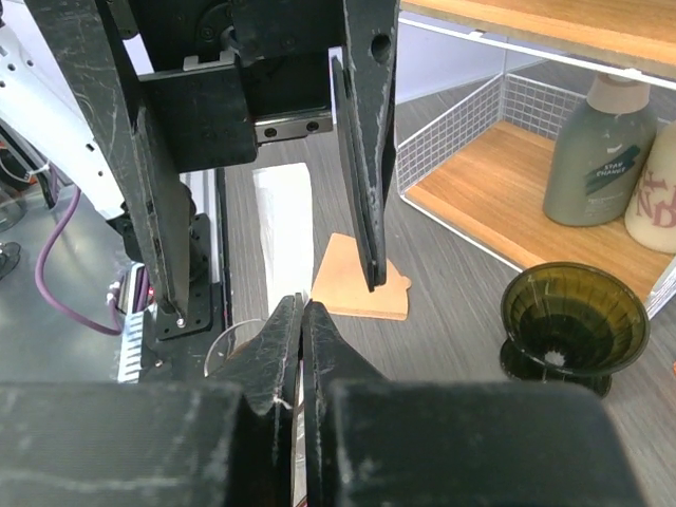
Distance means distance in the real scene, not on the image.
Measure the spot at (645, 61) to the spot at (451, 370), straight line. -> 29.2cm
Which is nearer to us in this shot, the spot at (466, 321) or the spot at (645, 61)? -> the spot at (645, 61)
camera to the spot at (480, 251) distance pls -> 53.2cm
Can you estimate how far the spot at (480, 251) is from the spot at (466, 321)? -> 9.4cm
how far is the spot at (672, 318) from the spot at (533, 207) in real life -> 17.5cm
